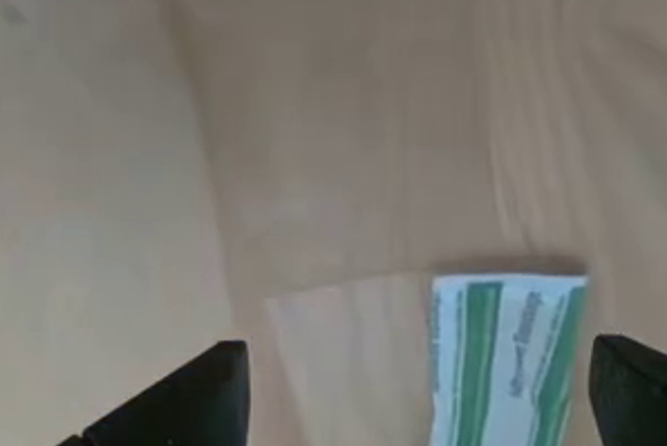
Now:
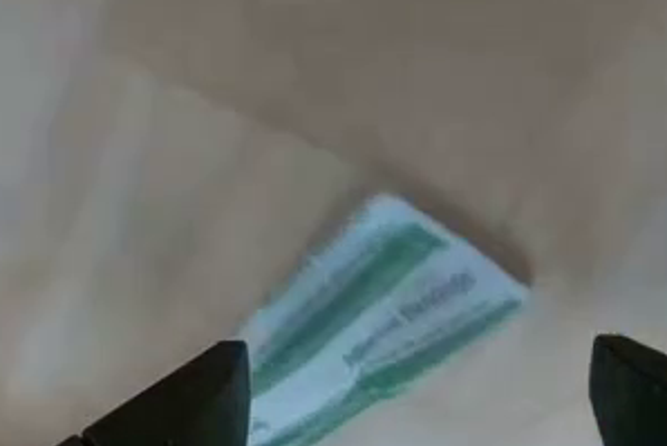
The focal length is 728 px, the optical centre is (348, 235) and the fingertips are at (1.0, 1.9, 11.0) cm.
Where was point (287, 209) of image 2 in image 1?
[395, 322]
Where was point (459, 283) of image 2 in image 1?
[533, 298]
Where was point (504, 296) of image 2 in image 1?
[570, 288]
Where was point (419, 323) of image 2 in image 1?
[534, 340]
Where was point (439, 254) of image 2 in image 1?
[506, 289]
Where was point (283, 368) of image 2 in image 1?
[476, 425]
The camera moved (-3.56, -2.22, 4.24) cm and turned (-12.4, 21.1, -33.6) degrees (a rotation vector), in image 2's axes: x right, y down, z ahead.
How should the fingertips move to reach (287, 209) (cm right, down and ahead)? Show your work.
In image 1: (395, 322)
Lens distortion: small
Corrected for the turn = (395, 322) rotated by (12.4, -21.1, 33.6) degrees = (122, 103)
Disparity in x = 122 - 287 = -165 px
Pixels from centre = 122 - 348 = -226 px
Depth = (focal length * move right - pixels from centre * move ahead) / disparity = (728 * (-3.56) - (-226) * 4.24) / (-165) = (-2591.68 - (-958.24)) / (-165) = -1633.44 / (-165) = 9.9 cm
Right of the camera = (x - centre x) * depth / focal length = (287 - 348) * 9.9 / 728 = -0.8 cm
Down from the camera = (y - centre y) * depth / focal length = (209 - 235) * 9.9 / 728 = -0.4 cm
From the fingertips = (right, down, depth) - fingertips = (-0.8, -0.4, 9.9) - (1.0, 1.9, 11.0) = (-1.8, -2.3, -1.1) cm
Between the fingers? no
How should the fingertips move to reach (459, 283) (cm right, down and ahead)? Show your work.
In image 1: (533, 298)
Lens distortion: small
Corrected for the turn = (533, 298) rotated by (12.4, -21.1, 33.6) degrees = (255, 161)
Disparity in x = 255 - 459 = -204 px
Pixels from centre = 255 - 348 = -93 px
Depth = (focal length * move right - pixels from centre * move ahead) / disparity = (728 * (-3.56) - (-93) * 4.24) / (-204) = (-2591.68 - (-394.32)) / (-204) = -2197.36 / (-204) = 10.8 cm
Right of the camera = (x - centre x) * depth / focal length = (459 - 348) * 10.8 / 728 = 1.6 cm
Down from the camera = (y - centre y) * depth / focal length = (283 - 235) * 10.8 / 728 = 0.7 cm
From the fingertips = (right, down, depth) - fingertips = (1.6, 0.7, 10.8) - (1.0, 1.9, 11.0) = (0.6, -1.2, -0.2) cm
Between the fingers? maybe
